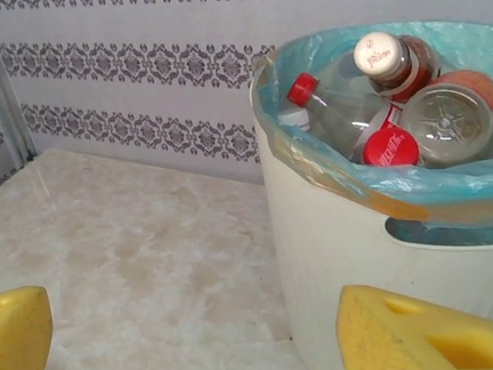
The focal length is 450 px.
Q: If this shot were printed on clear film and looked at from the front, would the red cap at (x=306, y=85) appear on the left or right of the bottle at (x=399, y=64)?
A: left
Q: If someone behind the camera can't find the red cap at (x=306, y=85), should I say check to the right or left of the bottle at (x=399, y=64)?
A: left
